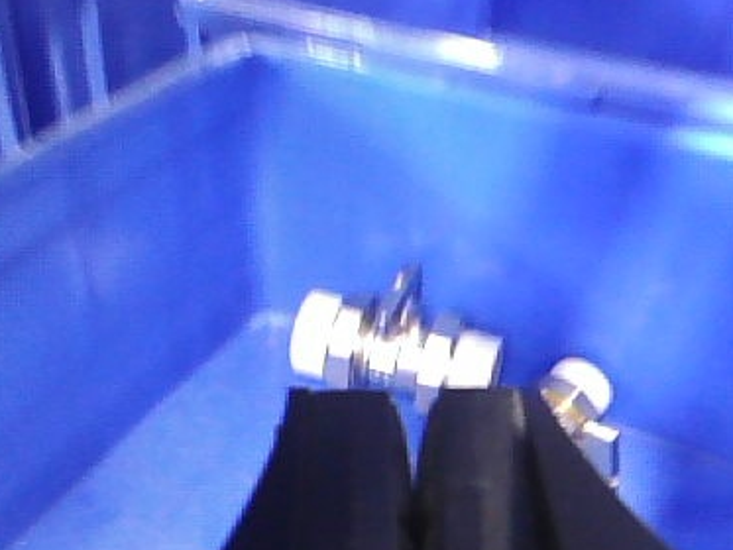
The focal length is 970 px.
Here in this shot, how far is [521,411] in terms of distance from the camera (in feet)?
0.359

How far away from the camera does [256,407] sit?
1.545 feet

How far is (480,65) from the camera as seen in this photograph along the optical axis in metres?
0.424

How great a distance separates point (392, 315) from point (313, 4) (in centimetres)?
20.9

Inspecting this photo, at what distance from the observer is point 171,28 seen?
0.609 m

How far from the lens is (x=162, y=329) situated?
459 mm

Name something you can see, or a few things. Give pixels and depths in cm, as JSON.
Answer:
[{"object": "blue shelf box", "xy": [79, 327], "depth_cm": 40.6}, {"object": "valve", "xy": [390, 340], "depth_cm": 46.6}]

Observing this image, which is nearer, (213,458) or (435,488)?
(435,488)

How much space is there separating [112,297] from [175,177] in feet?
0.207

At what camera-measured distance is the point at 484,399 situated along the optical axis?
0.111 m

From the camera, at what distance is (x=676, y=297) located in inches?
16.73

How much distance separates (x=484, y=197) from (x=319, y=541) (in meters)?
0.373

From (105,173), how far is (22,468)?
0.120 meters

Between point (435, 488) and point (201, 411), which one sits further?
point (201, 411)

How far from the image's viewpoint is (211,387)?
483mm

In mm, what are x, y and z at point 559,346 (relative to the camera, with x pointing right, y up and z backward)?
(93, -35, -466)

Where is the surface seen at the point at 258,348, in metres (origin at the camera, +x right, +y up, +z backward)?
(-0.056, -0.038, -0.513)

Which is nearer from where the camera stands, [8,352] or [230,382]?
[8,352]
